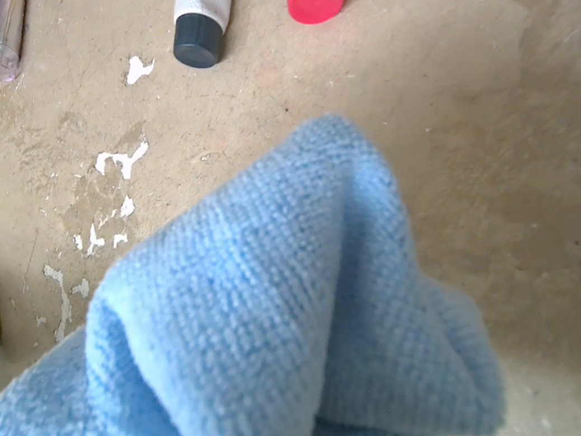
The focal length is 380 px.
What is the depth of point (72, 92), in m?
0.341
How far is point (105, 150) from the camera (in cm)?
30.1
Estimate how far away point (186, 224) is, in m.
0.077
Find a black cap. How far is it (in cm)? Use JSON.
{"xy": [198, 33], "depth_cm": 21.6}
